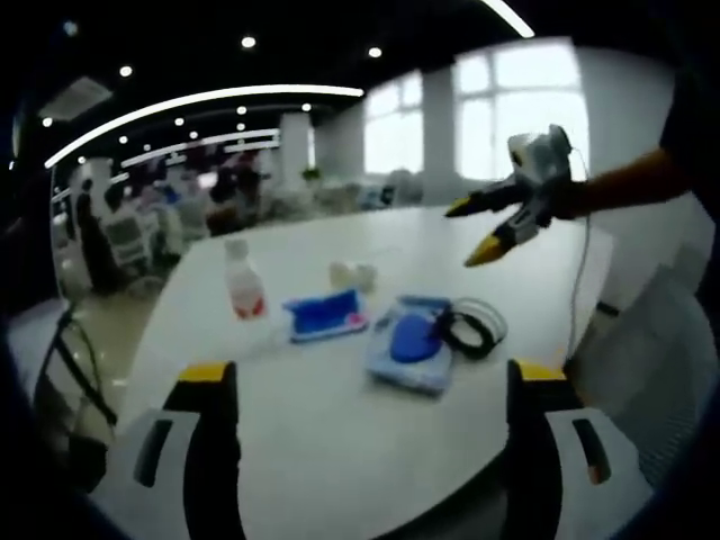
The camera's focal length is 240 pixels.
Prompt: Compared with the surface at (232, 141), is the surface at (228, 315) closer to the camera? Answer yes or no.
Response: Yes

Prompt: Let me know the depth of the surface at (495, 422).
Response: 0.21 meters

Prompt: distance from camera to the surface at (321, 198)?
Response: 3.52 meters

